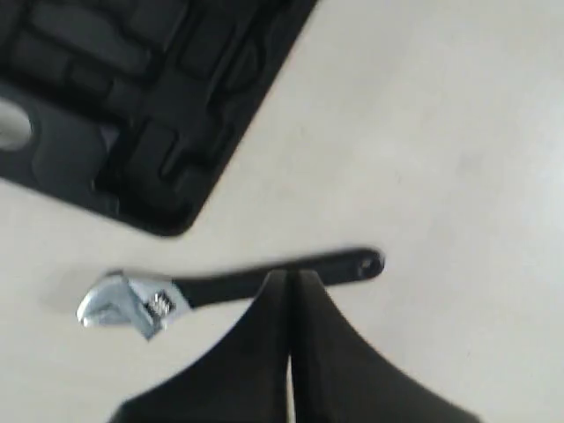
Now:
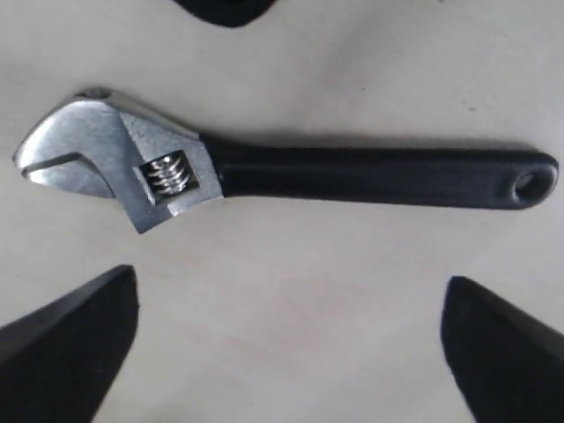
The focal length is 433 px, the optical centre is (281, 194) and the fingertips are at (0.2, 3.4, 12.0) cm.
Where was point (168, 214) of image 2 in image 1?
[161, 327]
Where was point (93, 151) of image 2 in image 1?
[117, 301]
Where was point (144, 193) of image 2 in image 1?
[146, 318]
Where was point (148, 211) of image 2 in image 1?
[150, 327]
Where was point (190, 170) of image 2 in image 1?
[169, 300]
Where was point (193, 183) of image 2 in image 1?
[172, 307]
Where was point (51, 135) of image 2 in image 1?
[94, 297]
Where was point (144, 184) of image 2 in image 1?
[146, 314]
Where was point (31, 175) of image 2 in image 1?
[85, 320]
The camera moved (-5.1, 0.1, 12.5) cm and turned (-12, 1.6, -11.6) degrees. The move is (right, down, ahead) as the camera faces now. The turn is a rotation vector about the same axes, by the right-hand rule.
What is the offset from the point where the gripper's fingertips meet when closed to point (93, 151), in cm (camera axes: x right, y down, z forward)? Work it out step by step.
In image 1: (117, 301)
Lens distortion: small
Corrected for the turn = (117, 301) rotated by (12, -1.6, 11.6) degrees = (98, 174)
Parallax in y = 174 − 151 = 23 px
Pixels from centre = 174 − 194 = -20 px
Depth = (focal length × move down − pixels from centre × move ahead) ÷ parallax = (433 × 0.1 − (-20) × 12.5) ÷ 23 = (43.3 − (-250)) ÷ 23 = 293.3 ÷ 23 = 12.8 cm
Right of the camera = (x − centre x) × depth ÷ focal length = (93 − 281) × 12.8 ÷ 433 = -5.6 cm
Down from the camera = (y − centre y) × depth ÷ focal length = (151 − 194) × 12.8 ÷ 433 = -1.3 cm
From the fingertips = (right, down, depth) − fingertips = (-5.6, -1.3, 12.8) − (0.2, 3.4, 12.0) = (-5.8, -4.7, 0.8) cm
Between the fingers? no
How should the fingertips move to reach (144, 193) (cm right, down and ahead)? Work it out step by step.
In image 1: (146, 318)
Lens distortion: small, but the point shifts too little to triangulate reliably
Estimated depth ≈ 14.5 cm
Right of the camera = (x − centre x) × depth ÷ focal length = (144 − 281) × 14.5 ÷ 433 = -4.6 cm
Down from the camera = (y − centre y) × depth ÷ focal length = (193 − 194) × 14.5 ÷ 433 = 0.0 cm
From the fingertips = (right, down, depth) − fingertips = (-4.6, 0.0, 14.5) − (0.2, 3.4, 12.0) = (-4.8, -3.4, 2.5) cm
Between the fingers? no
